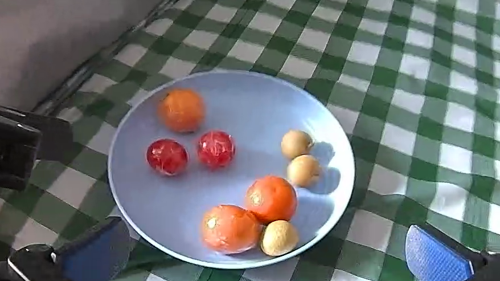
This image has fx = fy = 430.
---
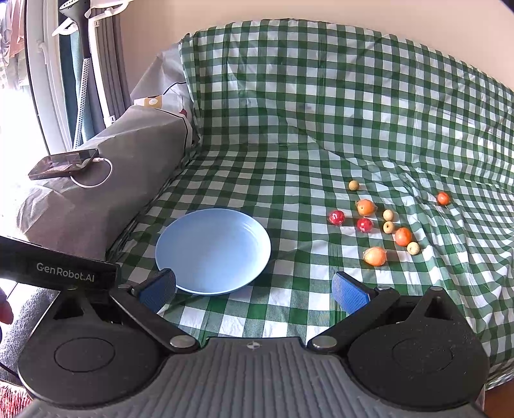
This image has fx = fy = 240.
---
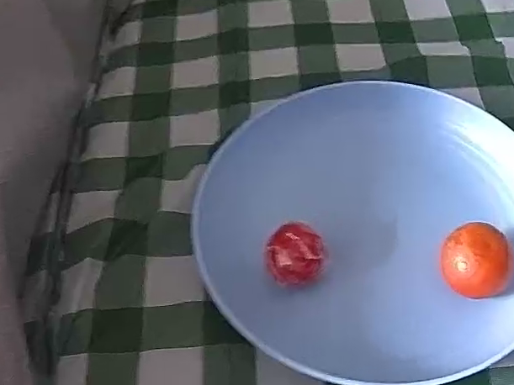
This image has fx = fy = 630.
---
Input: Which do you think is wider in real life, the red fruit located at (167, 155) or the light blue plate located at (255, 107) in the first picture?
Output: light blue plate
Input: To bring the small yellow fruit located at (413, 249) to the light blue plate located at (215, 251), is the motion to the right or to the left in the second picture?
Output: left
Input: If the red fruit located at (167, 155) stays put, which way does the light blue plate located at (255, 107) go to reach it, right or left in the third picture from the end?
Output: left
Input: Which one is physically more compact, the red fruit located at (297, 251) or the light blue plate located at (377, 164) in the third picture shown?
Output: red fruit
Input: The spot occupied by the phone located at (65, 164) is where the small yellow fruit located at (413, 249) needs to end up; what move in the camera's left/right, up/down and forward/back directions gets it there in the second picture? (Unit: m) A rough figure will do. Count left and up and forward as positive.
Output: [0.66, 0.16, -0.06]
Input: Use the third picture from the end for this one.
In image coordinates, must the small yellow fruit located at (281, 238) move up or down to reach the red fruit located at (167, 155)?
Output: up
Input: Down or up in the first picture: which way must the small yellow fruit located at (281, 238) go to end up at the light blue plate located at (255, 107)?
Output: up
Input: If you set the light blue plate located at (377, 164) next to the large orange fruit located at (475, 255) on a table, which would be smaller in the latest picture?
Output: large orange fruit
